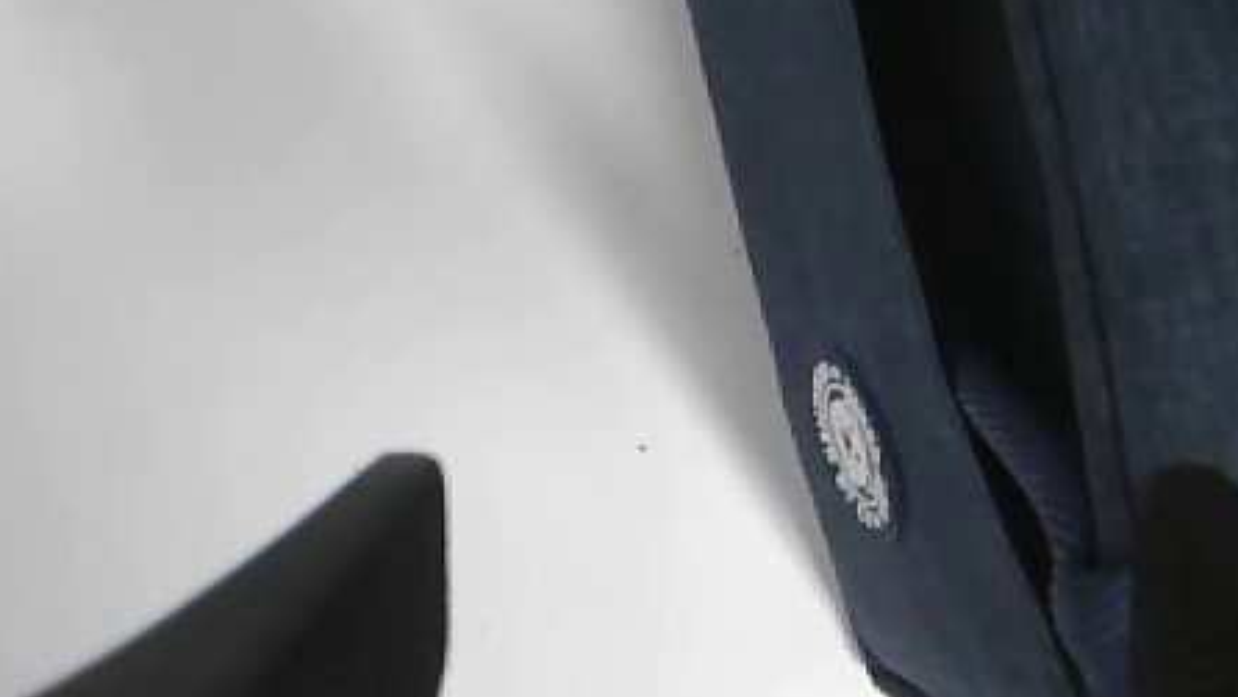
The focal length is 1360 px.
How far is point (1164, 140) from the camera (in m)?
0.127
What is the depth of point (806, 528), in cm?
32.1
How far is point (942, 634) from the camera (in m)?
0.202
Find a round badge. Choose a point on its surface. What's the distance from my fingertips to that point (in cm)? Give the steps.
Where the fingertips would meet: at (799, 567), depth ~ 12.0 cm
Round badge: at (856, 445), depth ~ 21.7 cm
Ahead = object depth - fingertip depth = 21.7 - 12.0 = 9.7 cm
Right of the fingertips ~ 1.1 cm
Down from the fingertips ~ 0.9 cm
Distance = sqrt(ahead**2 + right**2 + down**2) = sqrt(9.7**2 + 1.1**2 + 0.9**2) = 9.8 cm
